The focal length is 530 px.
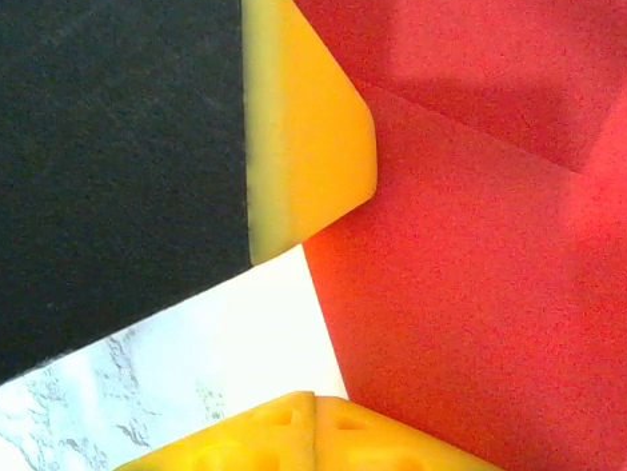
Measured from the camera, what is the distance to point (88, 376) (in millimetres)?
142

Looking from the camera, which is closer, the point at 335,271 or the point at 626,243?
the point at 626,243

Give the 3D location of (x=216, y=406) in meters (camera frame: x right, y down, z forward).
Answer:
(-0.021, 0.038, 0.117)

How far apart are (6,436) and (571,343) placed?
0.563ft

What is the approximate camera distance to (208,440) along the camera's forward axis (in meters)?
0.074

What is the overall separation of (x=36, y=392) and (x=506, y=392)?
0.454 ft

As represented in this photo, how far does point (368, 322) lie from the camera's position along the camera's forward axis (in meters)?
0.092

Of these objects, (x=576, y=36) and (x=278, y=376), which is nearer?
(x=576, y=36)

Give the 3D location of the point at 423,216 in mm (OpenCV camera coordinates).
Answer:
(18, -3, 86)

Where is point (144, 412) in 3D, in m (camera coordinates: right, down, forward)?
(-0.042, 0.044, 0.130)

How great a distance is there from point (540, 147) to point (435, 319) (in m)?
0.031

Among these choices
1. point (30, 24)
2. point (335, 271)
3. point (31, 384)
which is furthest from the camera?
point (31, 384)

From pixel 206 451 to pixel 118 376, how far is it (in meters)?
0.074

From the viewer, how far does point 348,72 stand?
9.5 cm

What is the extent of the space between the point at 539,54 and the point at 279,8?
4.2cm

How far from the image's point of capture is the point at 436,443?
2.87 inches

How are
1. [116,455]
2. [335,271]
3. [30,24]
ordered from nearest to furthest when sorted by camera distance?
[30,24] < [335,271] < [116,455]

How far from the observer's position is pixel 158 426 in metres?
0.128

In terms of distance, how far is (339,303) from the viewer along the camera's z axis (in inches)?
3.79

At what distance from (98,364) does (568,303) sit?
0.117 m

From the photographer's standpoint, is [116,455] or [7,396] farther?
[7,396]

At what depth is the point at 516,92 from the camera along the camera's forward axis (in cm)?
8.0

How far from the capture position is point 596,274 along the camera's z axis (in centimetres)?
7.2
